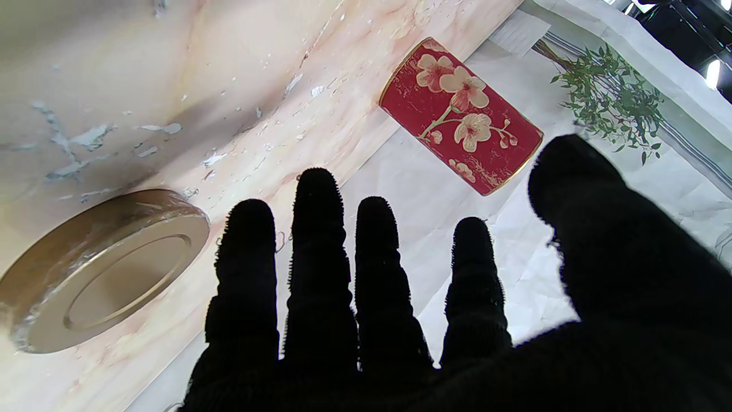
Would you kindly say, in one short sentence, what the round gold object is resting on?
It is resting on a marble-patterned surface.
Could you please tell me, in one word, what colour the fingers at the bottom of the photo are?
Black
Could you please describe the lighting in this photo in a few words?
Bright, with some soft shadows.
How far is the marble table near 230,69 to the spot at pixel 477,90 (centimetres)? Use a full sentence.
As the crow flies, the marble table near 230,69 to the spot at pixel 477,90 is 27.2 centimeters.
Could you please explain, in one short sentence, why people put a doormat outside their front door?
People use a doormat to wipe dirt off their shoes before going inside.
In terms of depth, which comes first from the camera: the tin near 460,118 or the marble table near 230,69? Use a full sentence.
Of the tin near 460,118 and the marble table near 230,69, the shallower in depth is the marble table.
